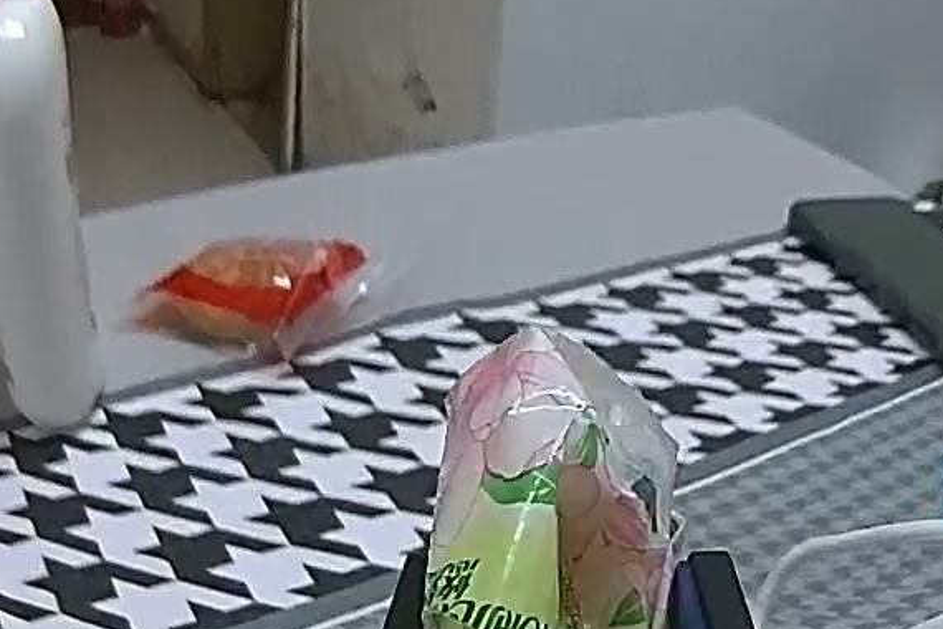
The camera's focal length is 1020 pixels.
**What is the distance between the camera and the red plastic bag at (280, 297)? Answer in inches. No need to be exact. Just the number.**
15

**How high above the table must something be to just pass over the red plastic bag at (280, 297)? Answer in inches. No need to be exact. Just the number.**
1

